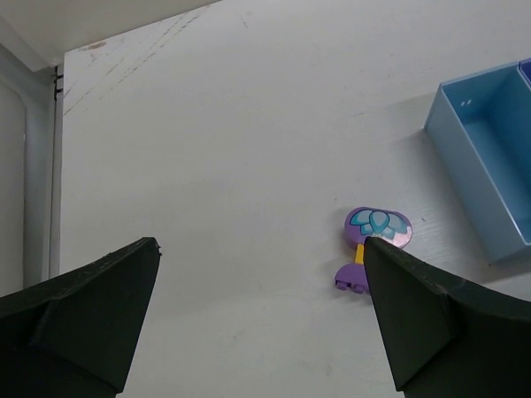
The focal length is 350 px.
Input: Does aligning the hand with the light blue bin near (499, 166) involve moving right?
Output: yes
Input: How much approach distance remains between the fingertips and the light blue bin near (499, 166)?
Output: around 7 inches
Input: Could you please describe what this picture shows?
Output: Two dark gripper fingers reach over a white surface where a small purple and yellow object lies near a light blue bin.
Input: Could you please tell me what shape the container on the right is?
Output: Rectangular with an open top
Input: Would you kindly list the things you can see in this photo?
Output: I can see a light blue bin, a purple and yellow object with a teal pattern, a white table and two dark gripper fingers.
